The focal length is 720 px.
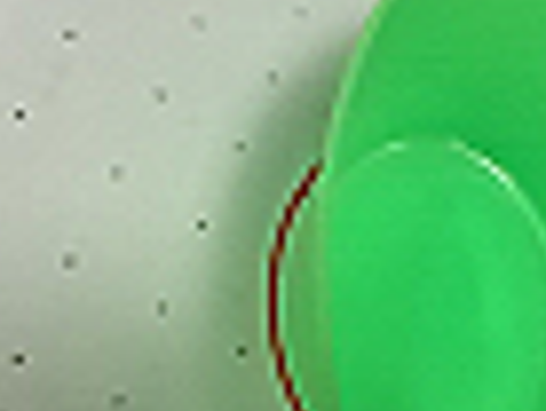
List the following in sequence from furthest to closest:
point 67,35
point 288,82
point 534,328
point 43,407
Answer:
point 534,328 > point 288,82 > point 67,35 > point 43,407

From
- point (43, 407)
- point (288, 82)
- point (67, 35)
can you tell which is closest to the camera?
point (43, 407)

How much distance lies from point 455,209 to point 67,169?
0.402ft

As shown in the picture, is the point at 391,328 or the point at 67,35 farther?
the point at 391,328

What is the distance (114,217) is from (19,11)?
52 millimetres

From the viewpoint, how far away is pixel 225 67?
0.207m

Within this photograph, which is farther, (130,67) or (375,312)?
(375,312)

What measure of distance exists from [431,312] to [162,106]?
0.341 feet

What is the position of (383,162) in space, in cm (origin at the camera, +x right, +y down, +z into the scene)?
(3.5, -1.4, 22.5)

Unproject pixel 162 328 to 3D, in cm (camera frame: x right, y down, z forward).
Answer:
(-2.7, 3.1, 18.4)

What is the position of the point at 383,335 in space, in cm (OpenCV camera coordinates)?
(3.4, 4.0, 21.7)

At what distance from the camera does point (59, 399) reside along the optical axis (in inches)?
6.67

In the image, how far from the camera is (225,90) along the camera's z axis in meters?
0.206

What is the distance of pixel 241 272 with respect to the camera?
7.78 inches

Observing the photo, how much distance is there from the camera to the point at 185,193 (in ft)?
0.637

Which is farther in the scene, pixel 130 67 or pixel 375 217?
pixel 375 217

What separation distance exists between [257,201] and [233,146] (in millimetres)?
17

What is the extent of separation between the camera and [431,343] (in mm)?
224

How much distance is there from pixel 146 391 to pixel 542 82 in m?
0.147

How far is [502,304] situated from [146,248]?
0.411 ft

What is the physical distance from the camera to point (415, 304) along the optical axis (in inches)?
8.83

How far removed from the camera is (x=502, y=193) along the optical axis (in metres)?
0.246

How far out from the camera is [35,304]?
0.561 feet
